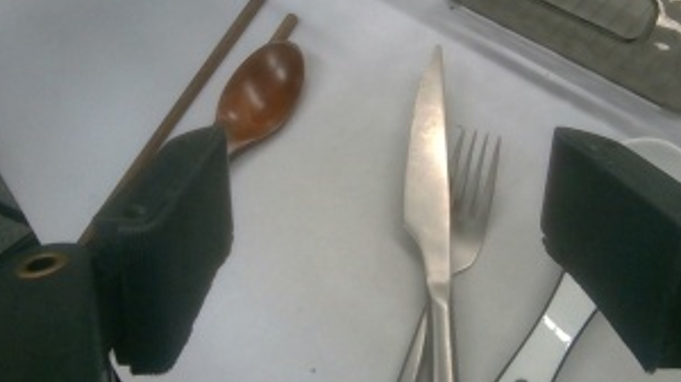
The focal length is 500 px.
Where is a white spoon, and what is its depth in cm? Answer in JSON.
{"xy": [561, 328], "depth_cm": 19.3}
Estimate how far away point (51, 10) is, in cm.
37.4
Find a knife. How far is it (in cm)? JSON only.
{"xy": [427, 158], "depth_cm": 22.9}
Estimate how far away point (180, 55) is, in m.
0.322
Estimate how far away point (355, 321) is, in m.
0.212
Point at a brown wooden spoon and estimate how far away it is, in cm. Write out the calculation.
Pixel: (257, 92)
Edges: (242, 64), (292, 114)
Apparent span = √((292 − 242)² + (114 − 64)²) = 71 px
Real span ≈ 4.1 cm
Depth = focal length × real span / apparent span = 500 × 4.1 / 71 = 28.9 cm
